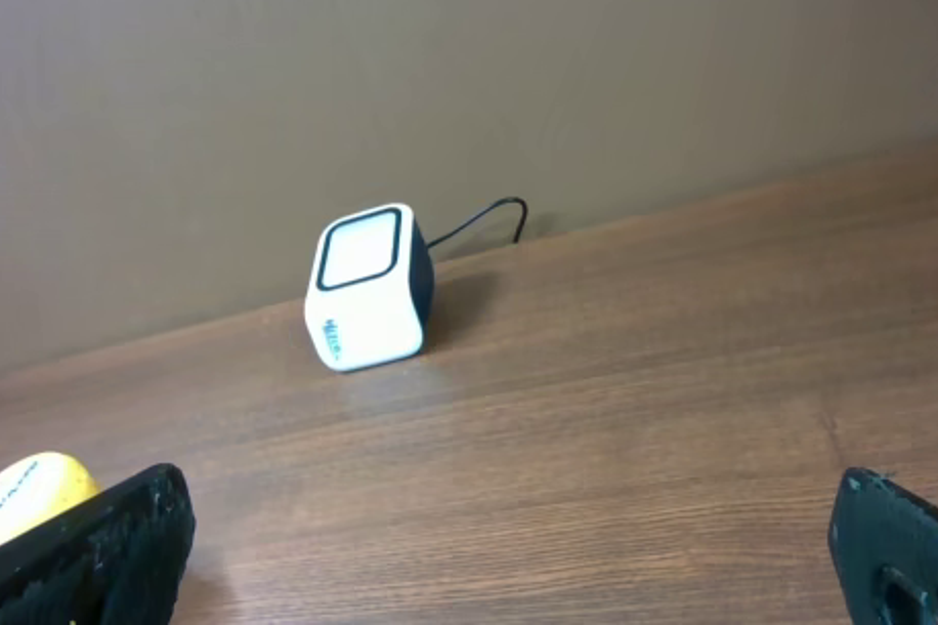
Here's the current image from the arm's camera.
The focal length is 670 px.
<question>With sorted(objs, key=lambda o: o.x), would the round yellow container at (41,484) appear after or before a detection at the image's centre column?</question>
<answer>Before</answer>
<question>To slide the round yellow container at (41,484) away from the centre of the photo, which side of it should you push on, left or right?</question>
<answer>Right</answer>
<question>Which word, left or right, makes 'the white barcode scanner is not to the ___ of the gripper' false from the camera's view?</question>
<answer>Left</answer>
